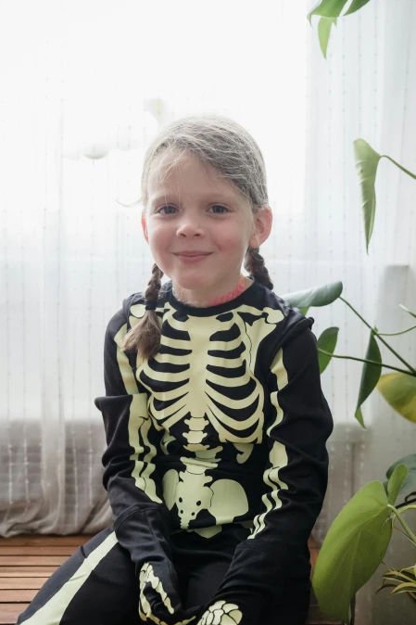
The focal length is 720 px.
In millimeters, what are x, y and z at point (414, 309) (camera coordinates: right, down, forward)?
(431, -7, 1486)

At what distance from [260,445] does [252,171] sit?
457mm

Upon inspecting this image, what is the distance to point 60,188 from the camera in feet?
4.74

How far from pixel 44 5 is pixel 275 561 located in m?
1.13

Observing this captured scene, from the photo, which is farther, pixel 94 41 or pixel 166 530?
pixel 94 41

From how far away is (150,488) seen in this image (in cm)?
118

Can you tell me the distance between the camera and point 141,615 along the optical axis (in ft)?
3.28

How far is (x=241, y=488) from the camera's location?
3.84ft

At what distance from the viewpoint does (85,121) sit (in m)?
1.45

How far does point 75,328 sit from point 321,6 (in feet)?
2.59

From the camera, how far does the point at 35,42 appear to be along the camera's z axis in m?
1.44

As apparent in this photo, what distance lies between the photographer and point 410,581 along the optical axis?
1.19 meters

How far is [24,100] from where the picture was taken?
145 centimetres

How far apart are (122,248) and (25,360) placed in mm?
317

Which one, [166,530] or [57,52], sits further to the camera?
[57,52]

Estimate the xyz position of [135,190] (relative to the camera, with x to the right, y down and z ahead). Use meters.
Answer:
(-0.15, -0.25, 1.45)

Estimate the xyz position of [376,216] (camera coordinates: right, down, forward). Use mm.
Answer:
(348, -198, 1476)

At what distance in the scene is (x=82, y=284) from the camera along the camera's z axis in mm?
1500

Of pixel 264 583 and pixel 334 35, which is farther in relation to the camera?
pixel 334 35

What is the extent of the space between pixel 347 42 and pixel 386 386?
685mm

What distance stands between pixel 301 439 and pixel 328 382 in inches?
16.5
